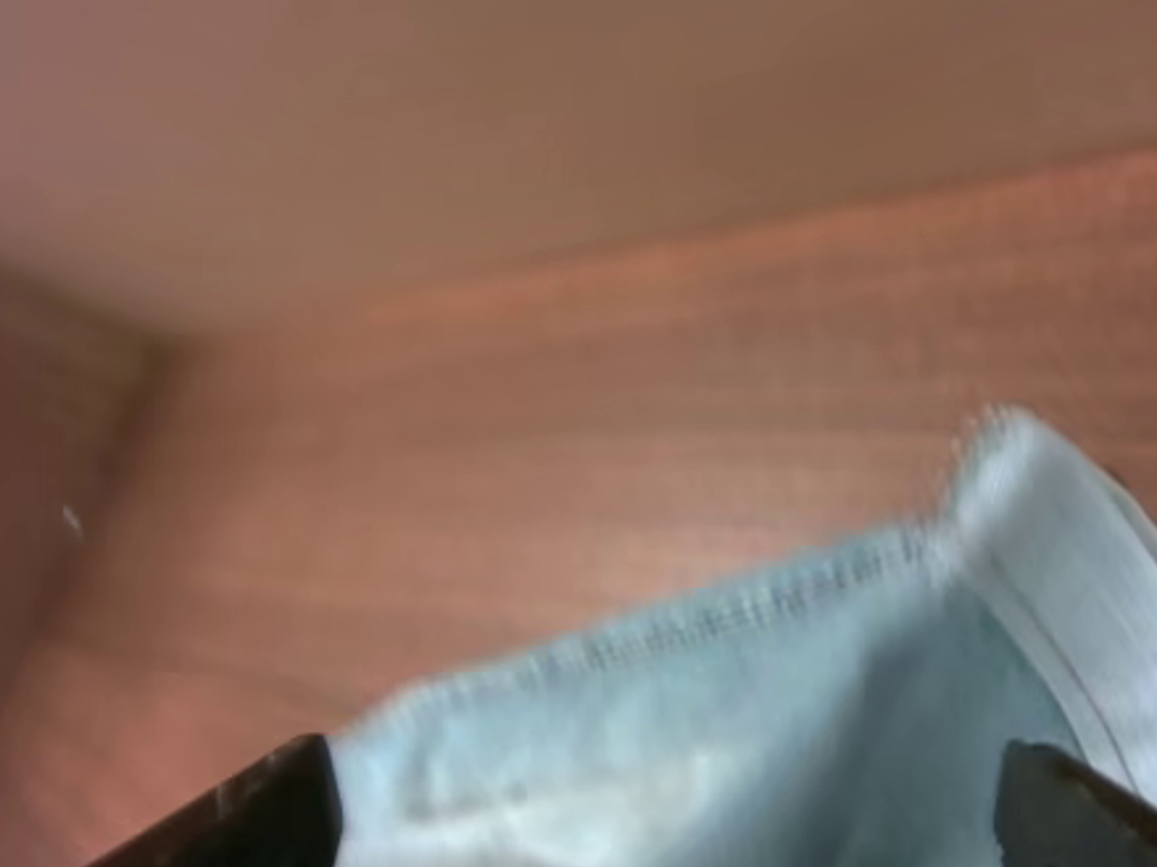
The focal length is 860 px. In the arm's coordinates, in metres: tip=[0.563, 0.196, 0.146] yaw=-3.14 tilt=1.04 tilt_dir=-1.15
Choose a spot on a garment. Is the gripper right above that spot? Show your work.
Garment: pixel (699, 778)
Where the gripper would land: (1050, 853)
Gap right in the picture: about -0.105 m
Gap up in the picture: about 0.025 m
Picture right, in the arm's axes = (cos(yaw), sin(yaw)) = (cos(-3.14), sin(-3.14)) = (-1.000, -0.002)
Picture up, in the arm's axes = (-sin(yaw), cos(yaw)) = (0.002, -1.000)
Move = gap right * picture right + gap up * picture up = -0.105 * (-1.000, -0.002) + 0.025 * (0.002, -1.000) = (0.105, -0.025) m
Goal = tip + move = (0.563, 0.196) + (0.105, -0.025) = (0.668, 0.171) m
Distance to move = sqrt(0.105^2 + (-0.025)^2) = 0.108 m
Lined up (within 0.02 m)? 0.108 >= 0.02, so no
